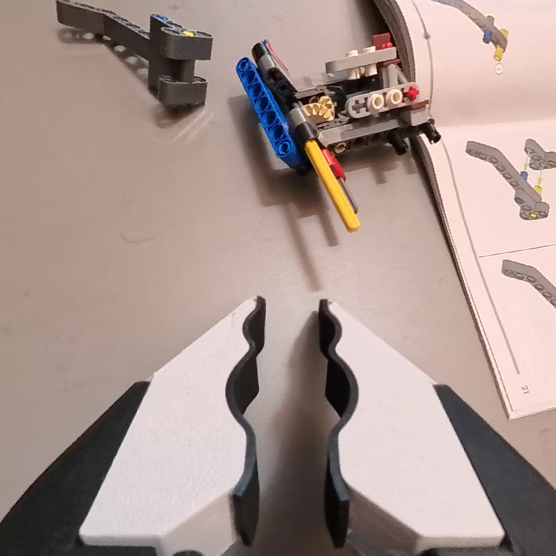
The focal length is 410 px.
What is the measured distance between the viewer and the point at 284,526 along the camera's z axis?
123mm

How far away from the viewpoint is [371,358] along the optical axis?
0.10 meters

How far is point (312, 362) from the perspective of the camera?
0.489 ft

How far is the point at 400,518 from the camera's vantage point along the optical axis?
59mm

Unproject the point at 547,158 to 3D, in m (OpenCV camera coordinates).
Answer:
(0.126, -0.052, 0.196)

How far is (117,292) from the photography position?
0.15m

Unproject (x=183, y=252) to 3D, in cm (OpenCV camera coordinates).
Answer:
(-3.6, -0.7, 16.3)

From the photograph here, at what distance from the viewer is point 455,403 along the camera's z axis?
0.08 metres

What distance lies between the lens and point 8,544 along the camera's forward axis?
57 millimetres

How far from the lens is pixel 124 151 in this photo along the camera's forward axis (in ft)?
0.59

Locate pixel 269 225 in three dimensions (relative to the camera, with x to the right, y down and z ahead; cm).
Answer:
(-0.3, -1.9, 17.2)

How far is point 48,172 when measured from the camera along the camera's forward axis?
0.559 feet
